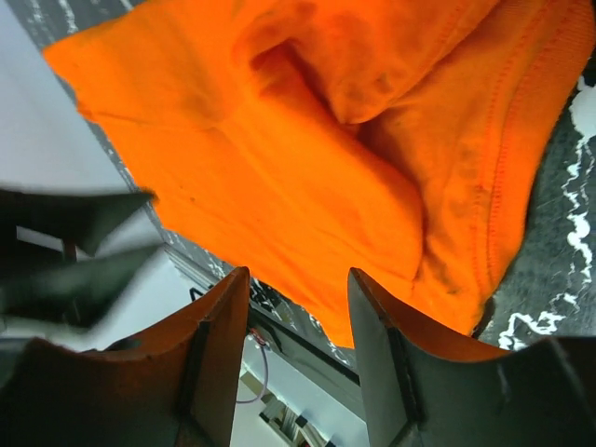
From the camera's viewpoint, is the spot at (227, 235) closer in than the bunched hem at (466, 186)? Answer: No.
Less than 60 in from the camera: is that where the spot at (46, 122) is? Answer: Yes.
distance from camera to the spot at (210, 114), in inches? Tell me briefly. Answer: Relative to the camera, the spot at (210, 114) sits at a depth of 11.4 in.
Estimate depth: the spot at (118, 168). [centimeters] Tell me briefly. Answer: Seen from the camera, the spot at (118, 168) lies at a depth of 69.6 cm.
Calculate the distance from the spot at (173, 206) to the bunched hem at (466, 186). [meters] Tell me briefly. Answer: The spot at (173, 206) and the bunched hem at (466, 186) sit about 0.475 m from each other.
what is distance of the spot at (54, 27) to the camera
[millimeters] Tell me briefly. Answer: The z-distance from the camera to the spot at (54, 27) is 444 mm.
